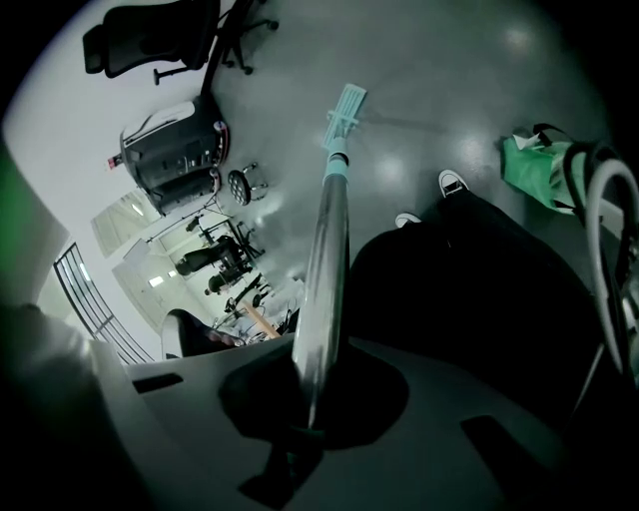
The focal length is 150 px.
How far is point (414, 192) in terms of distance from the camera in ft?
1.954

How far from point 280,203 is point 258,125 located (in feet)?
2.223

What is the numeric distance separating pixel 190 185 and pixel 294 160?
1770 mm

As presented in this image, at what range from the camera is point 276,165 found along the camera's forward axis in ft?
3.422

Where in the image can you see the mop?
[346,103]

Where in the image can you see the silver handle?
[324,260]

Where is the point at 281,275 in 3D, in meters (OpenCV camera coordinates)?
(-0.624, 0.315, 2.356)

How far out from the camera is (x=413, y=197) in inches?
24.08

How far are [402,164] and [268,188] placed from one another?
1127mm

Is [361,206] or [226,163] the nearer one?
[361,206]

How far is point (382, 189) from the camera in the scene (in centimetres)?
68.8

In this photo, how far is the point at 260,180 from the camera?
1.277 meters

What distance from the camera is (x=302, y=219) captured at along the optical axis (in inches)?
48.09

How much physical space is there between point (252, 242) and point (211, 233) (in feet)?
3.635

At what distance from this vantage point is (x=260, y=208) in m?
1.569

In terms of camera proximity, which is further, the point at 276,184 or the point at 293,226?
the point at 293,226

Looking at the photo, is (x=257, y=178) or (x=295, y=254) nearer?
(x=257, y=178)

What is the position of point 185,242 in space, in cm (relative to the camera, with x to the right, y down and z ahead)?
(-660.7, -70.5, 591.8)

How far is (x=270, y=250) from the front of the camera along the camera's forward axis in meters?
2.040
